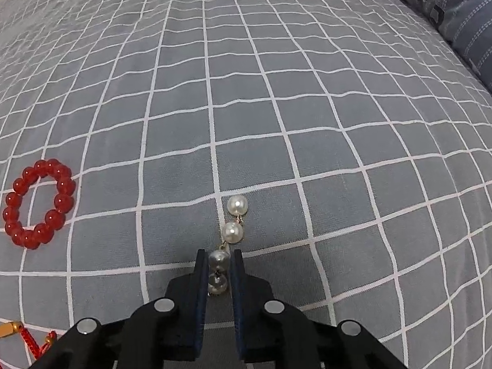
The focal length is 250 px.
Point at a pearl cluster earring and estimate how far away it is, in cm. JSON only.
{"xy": [236, 206], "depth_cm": 14.0}
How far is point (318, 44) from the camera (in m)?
0.223
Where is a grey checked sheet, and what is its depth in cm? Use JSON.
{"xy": [189, 71], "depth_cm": 20.3}
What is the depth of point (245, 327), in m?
0.069
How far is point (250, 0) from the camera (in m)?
0.284
